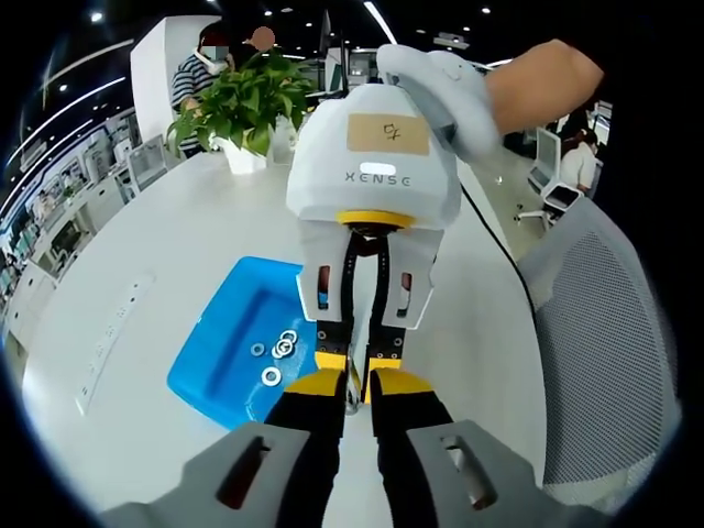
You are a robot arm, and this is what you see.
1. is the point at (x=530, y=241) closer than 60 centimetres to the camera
no
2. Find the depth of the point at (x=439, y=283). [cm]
28.4 centimetres from the camera.
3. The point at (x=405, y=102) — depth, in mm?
Roughly 62 millimetres from the viewpoint.
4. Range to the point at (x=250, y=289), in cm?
25.3 centimetres from the camera.
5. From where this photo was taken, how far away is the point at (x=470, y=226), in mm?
About 375 millimetres.
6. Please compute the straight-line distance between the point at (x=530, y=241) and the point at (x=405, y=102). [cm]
I'd say 211.5 centimetres.
